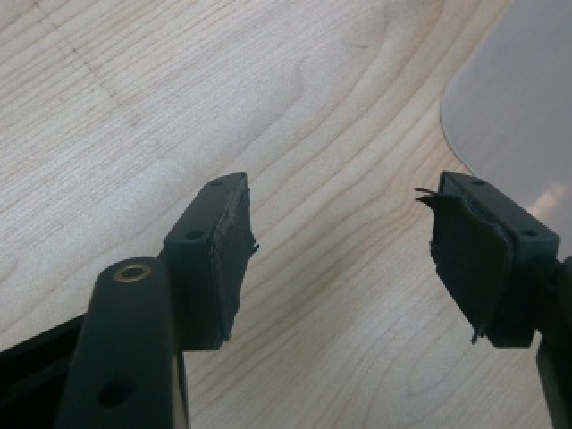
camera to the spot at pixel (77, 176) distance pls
roughly 15.4 cm
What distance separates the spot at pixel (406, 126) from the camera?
roughly 16.2 cm
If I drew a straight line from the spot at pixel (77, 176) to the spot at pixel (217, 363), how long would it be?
roughly 8.9 cm
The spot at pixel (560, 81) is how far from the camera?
roughly 16.9 cm
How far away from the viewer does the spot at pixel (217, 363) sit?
roughly 14.2 cm
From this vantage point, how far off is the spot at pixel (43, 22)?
roughly 16.6 cm
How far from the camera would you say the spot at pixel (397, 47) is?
roughly 17.0 cm
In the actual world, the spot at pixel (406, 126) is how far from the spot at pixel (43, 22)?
roughly 15.7 cm
